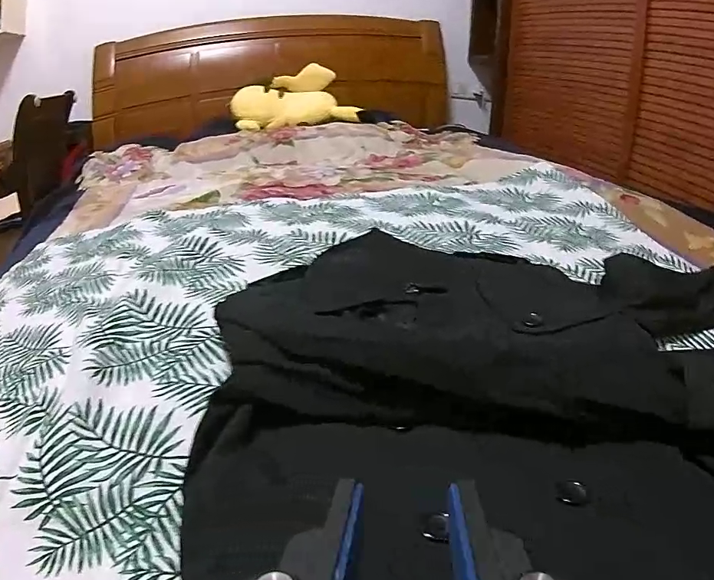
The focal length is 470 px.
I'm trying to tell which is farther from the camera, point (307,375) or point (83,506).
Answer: point (307,375)
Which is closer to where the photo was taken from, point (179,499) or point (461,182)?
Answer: point (179,499)
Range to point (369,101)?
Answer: around 72.3 inches
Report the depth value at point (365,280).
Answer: around 21.3 inches
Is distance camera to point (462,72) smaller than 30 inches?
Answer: no
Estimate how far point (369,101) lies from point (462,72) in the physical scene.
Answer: around 21.0 inches
